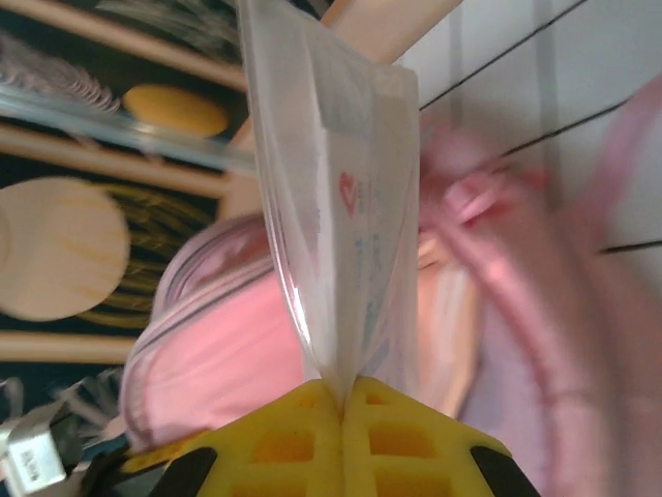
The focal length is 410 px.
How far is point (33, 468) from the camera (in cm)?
25.2
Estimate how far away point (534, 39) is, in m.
0.35
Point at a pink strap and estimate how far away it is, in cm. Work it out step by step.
Location: (592, 207)
Edges: (603, 148), (636, 162)
Span in the image = sqrt((636 - 603)^2 + (162 - 148)^2) = 36 px
Real span ≈ 2.4 cm
Depth = focal length * real span / span in the image = 410 * 2.4 / 36 = 27.3 cm
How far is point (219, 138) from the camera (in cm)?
83.5
